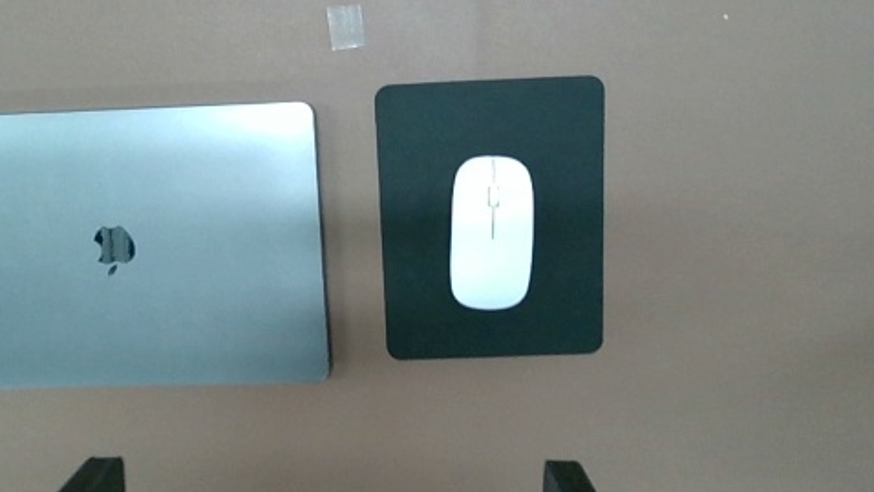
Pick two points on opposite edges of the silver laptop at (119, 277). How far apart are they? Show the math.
Actual size ≈ 21.1 cm
Edges: (112, 110), (124, 384)
Size in pixels = sqrt((124 - 112)^2 + (384 - 110)^2) = 274 px
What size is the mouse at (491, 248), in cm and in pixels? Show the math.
Actual size ≈ 11.5 cm
Edges: (491, 156), (491, 310)
Size in pixels = 310 - 156 = 154 px
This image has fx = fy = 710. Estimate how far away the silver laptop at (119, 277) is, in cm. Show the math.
Distance from the camera = focal length * actual size / size in pixels = 710 * 21.1 / 274 = 54.7 cm
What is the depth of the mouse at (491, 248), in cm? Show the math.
Distance from the camera = focal length * actual size / size in pixels = 710 * 11.5 / 154 = 53.0 cm
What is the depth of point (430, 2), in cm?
49.7
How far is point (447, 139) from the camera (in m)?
0.512
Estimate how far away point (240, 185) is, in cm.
51.6
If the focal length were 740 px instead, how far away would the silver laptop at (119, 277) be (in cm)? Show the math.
Distance from the camera = focal length * actual size / size in pixels = 740 * 21.1 / 274 = 57.0 cm
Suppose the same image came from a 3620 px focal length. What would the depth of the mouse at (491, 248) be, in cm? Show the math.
Distance from the camera = focal length * actual size / size in pixels = 3620 * 11.5 / 154 = 270.3 cm
